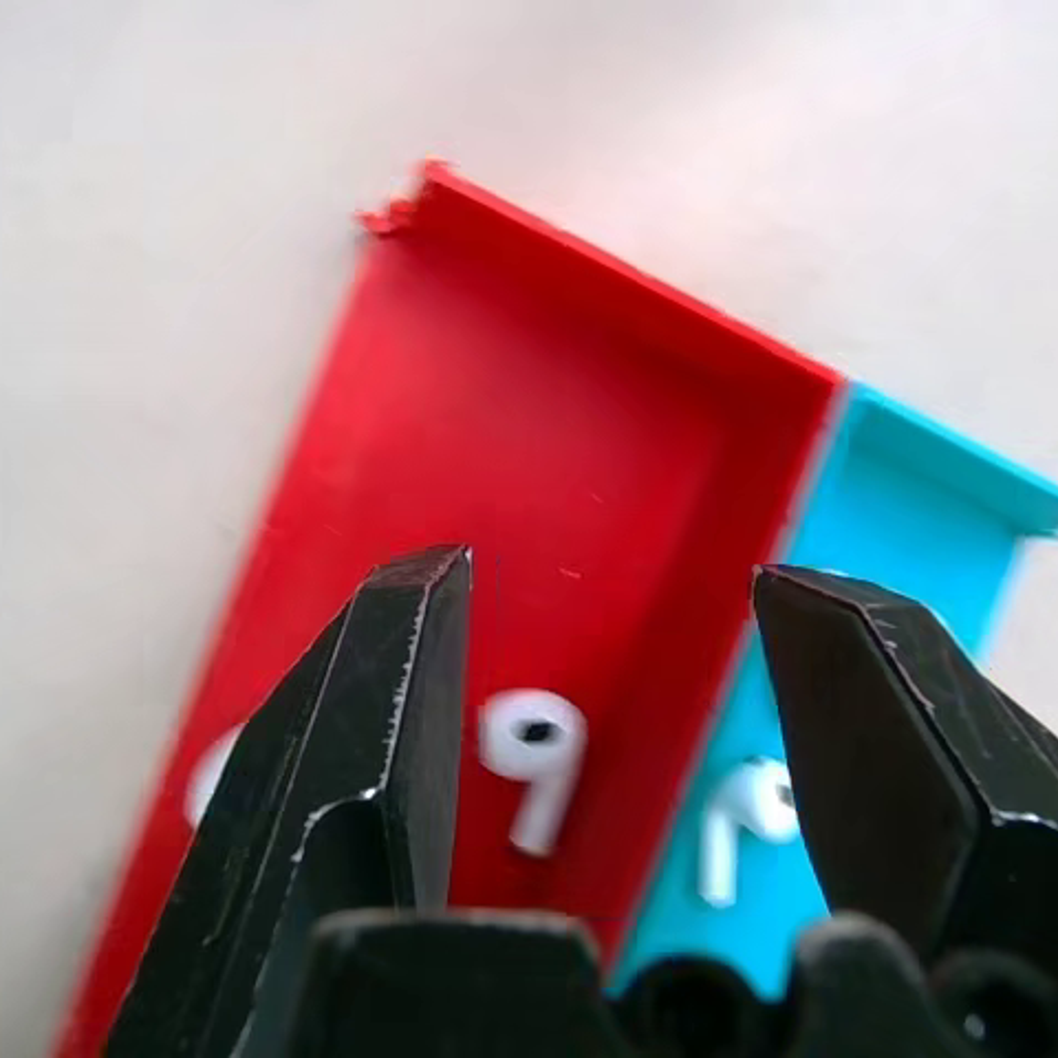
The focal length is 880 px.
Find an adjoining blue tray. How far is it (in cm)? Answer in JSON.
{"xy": [915, 512], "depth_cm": 16.4}
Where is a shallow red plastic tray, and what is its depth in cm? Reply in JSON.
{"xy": [525, 402], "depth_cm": 14.4}
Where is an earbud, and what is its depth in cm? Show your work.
Pixel: (530, 728)
Opposite edges: (494, 772), (576, 772)
Apparent span = 576 - 494 = 82 px
True span: about 1.4 cm
Distance from the camera = focal length * true span / apparent span = 880 * 1.4 / 82 = 15.0 cm
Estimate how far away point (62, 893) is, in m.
0.131
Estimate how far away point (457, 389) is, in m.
0.142
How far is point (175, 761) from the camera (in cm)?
13.7
